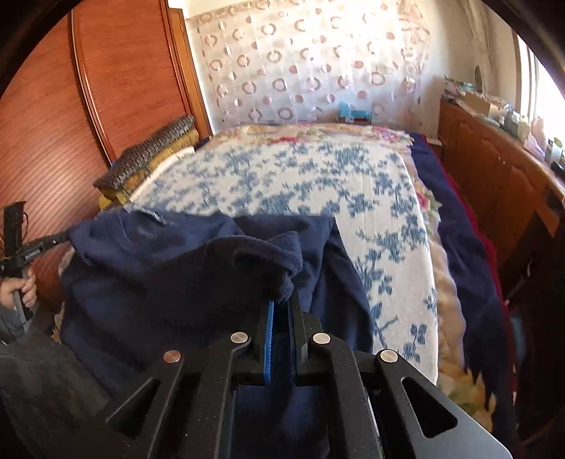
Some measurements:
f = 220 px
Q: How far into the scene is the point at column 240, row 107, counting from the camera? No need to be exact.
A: 1.99 m
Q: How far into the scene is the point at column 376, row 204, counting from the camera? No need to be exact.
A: 0.25 m
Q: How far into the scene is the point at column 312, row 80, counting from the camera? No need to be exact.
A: 1.62 m
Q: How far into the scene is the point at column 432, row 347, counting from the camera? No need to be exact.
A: 0.13 m
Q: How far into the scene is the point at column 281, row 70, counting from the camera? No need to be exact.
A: 1.61 m
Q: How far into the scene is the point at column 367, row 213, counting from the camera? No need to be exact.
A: 0.24 m
